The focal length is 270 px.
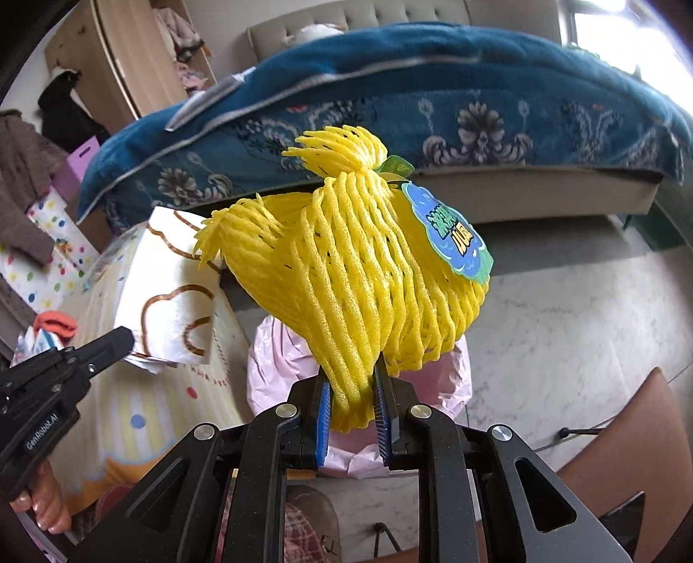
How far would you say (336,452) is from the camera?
247mm

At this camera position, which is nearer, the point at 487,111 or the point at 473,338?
the point at 487,111

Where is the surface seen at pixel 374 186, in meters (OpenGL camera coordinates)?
(0.011, 0.050, -0.117)

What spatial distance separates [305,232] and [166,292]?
12.2 cm

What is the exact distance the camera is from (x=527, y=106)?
30.1cm

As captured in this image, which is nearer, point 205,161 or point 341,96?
point 341,96

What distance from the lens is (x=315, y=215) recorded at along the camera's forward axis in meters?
0.105

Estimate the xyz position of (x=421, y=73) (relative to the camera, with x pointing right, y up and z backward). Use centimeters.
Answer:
(10.8, 33.3, -29.1)

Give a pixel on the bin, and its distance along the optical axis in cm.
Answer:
[277,376], 34.7 cm

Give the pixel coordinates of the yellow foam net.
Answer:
(360, 269)

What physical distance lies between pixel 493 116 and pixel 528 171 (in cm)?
18.1

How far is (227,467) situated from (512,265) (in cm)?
76.2

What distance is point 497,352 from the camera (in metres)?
0.516

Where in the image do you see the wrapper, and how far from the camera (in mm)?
[173, 295], 156 mm

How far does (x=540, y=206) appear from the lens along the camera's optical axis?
1.694ft

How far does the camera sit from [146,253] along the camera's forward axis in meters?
0.148

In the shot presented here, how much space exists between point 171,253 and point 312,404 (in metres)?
0.161

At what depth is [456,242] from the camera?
114 millimetres

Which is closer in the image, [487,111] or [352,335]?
[352,335]

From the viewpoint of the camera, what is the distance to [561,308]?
1.722 feet
